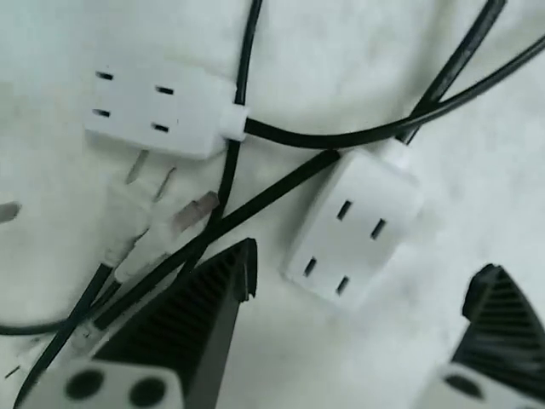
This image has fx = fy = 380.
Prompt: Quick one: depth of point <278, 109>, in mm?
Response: 148

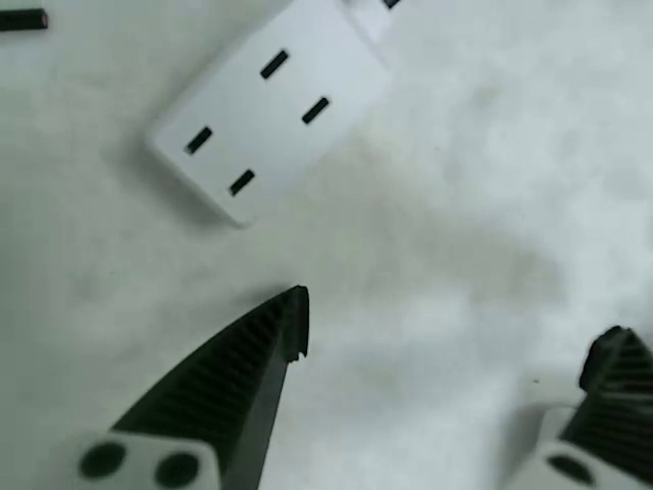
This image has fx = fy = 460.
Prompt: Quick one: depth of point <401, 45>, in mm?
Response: 115

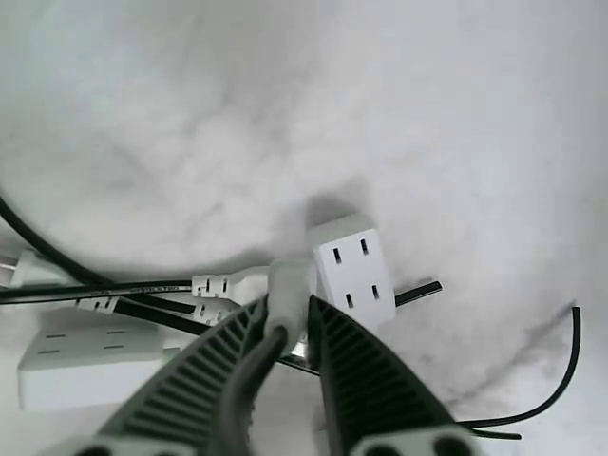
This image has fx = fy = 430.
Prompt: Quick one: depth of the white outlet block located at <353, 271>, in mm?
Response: 194

